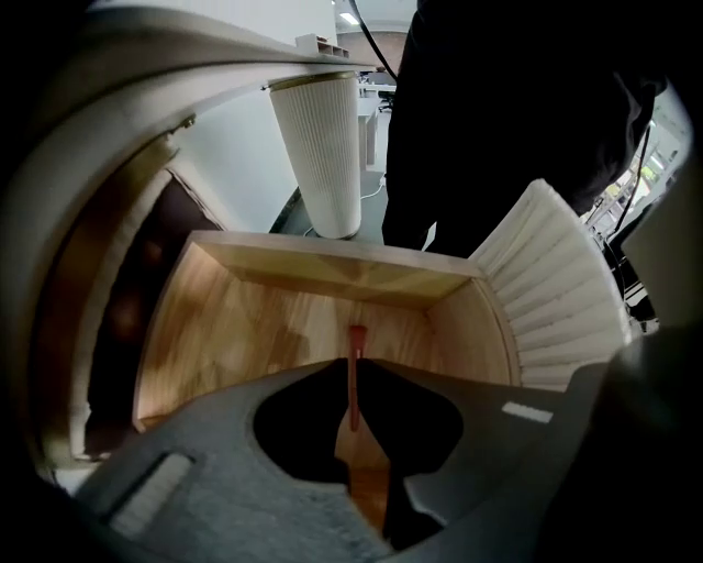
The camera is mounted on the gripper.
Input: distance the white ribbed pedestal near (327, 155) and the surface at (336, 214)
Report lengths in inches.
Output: ~11.7 inches
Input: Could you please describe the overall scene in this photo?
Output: A wrist-mounted or hand-held gripper is positioned over an open wooden box or drawer, with a thin reddish object at its fingertips. A white ribbed column stands beyond the box, and a person in dark clothing is nearby. The background looks like a bright indoor room with white walls and furniture.
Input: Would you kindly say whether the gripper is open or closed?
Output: Mostly closed, around a thin object
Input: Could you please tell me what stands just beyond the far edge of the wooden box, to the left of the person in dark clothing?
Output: A white ribbed column stands there.
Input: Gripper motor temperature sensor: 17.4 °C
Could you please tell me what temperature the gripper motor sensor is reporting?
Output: The gripper motor temperature sensor reports 17.4 °C.
